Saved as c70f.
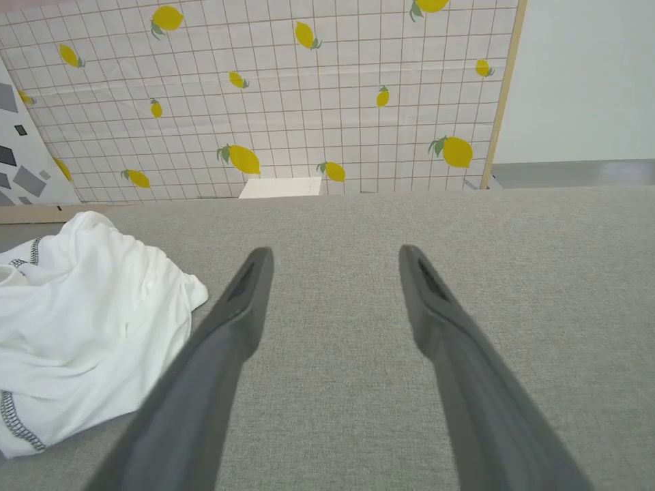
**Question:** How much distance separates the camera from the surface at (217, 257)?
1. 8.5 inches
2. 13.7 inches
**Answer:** 2

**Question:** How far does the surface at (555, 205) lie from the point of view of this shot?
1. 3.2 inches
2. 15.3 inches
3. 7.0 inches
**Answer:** 2

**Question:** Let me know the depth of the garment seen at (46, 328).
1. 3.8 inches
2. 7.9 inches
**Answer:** 2

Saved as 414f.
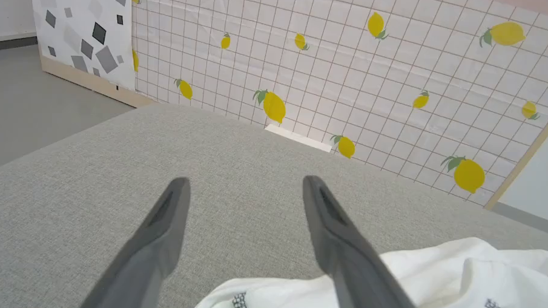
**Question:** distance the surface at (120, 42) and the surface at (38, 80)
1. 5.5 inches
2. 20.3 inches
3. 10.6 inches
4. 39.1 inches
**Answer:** 2

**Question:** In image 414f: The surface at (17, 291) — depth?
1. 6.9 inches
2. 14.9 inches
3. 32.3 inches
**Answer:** 1

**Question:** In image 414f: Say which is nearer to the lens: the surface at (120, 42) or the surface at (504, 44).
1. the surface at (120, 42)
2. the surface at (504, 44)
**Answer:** 2

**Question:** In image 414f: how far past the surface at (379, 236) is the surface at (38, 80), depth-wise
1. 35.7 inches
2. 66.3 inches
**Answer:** 1

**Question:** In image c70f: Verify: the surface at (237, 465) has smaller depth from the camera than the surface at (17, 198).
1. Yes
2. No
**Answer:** 1

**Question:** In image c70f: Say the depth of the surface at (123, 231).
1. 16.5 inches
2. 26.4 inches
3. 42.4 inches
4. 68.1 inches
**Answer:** 1

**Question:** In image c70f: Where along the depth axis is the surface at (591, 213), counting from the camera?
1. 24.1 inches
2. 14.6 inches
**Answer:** 2

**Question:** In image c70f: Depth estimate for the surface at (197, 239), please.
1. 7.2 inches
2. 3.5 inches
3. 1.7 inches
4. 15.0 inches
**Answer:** 4

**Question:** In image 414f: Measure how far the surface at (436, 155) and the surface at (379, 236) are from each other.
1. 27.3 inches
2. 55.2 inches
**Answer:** 1

